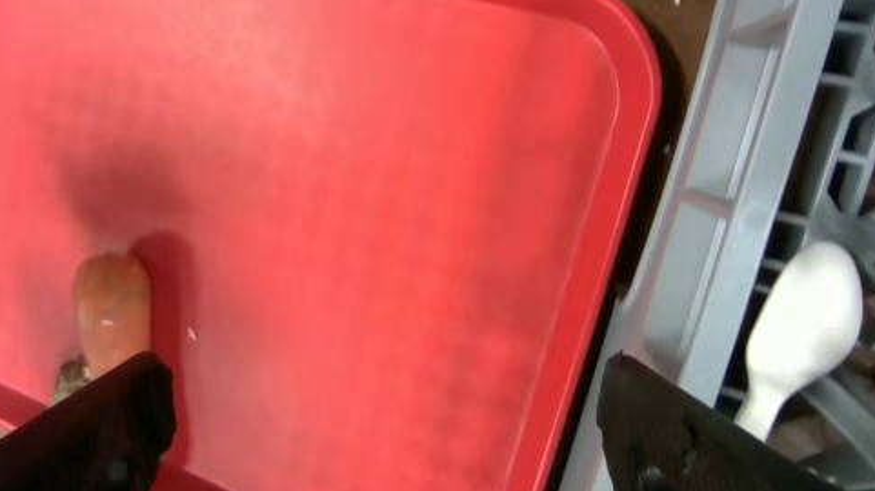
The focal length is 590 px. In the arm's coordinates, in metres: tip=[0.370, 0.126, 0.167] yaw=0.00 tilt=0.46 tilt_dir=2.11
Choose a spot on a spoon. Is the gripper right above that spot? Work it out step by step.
Spoon: pixel (803, 337)
Spot straight below the gripper: (484, 230)
Error right in the image ≈ 0.105 m
Error up in the image ≈ -0.022 m
Image right, in the arm's axes = (cos(yaw), sin(yaw)) = (cos(0.00), sin(0.00)) = (1.000, 0.000)
Image up, in the arm's axes = (-sin(yaw), cos(yaw)) = (0.000, 1.000)
Move = error right · image right + error up · image up = 0.105 · (1.000, 0.000) + (-0.022) · (0.000, 1.000) = (0.105, -0.022) m
Target = tip + move = (0.370, 0.126) + (0.105, -0.022) = (0.475, 0.104) m
Distance to move = √(0.105² + (-0.022)²) = 0.107 m
Lined up (within 0.02 m)? 0.107 ≥ 0.02, so no
